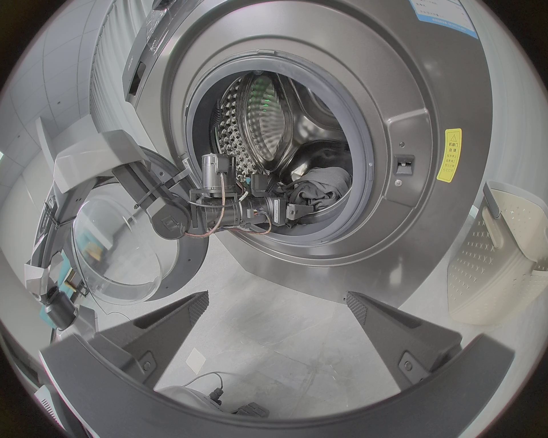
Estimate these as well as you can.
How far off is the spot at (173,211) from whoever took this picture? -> about 182 millimetres
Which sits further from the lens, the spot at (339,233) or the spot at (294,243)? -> the spot at (294,243)
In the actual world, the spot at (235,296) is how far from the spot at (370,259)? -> about 555 millimetres
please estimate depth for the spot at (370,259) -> about 221 millimetres
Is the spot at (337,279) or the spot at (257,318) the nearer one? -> the spot at (337,279)
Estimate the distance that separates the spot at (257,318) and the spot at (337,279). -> about 350 millimetres
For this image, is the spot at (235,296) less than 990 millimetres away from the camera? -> yes
